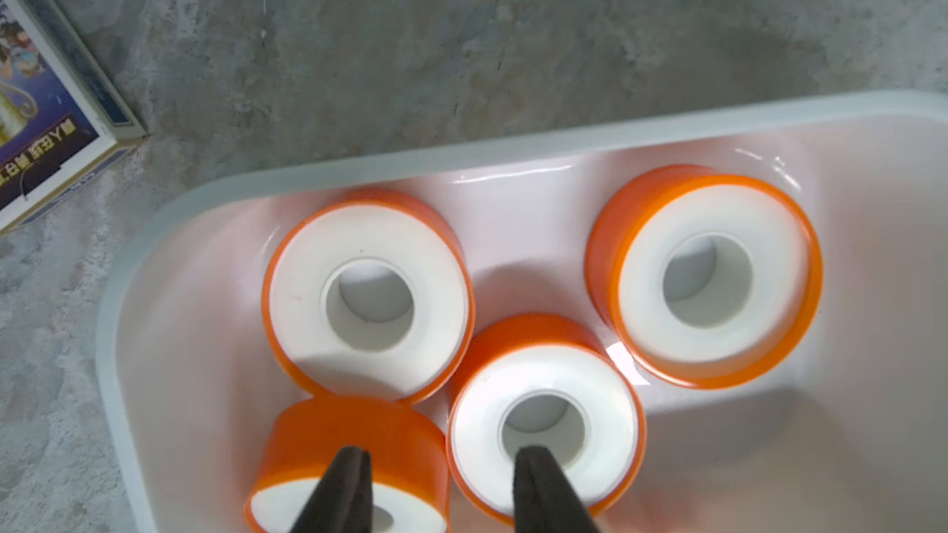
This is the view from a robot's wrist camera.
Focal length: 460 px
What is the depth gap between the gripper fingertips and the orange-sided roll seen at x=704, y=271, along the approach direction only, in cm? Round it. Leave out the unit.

9

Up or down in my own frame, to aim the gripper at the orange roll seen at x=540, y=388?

down

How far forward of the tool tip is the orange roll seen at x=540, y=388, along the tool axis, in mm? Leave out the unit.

60

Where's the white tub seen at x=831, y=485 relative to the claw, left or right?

right

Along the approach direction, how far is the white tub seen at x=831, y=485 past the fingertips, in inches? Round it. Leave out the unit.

2

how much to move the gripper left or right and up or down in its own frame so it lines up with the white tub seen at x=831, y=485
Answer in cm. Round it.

15 right / 8 down

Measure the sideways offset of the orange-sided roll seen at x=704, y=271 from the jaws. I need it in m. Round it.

0.10 right

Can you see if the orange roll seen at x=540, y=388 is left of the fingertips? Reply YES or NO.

NO.

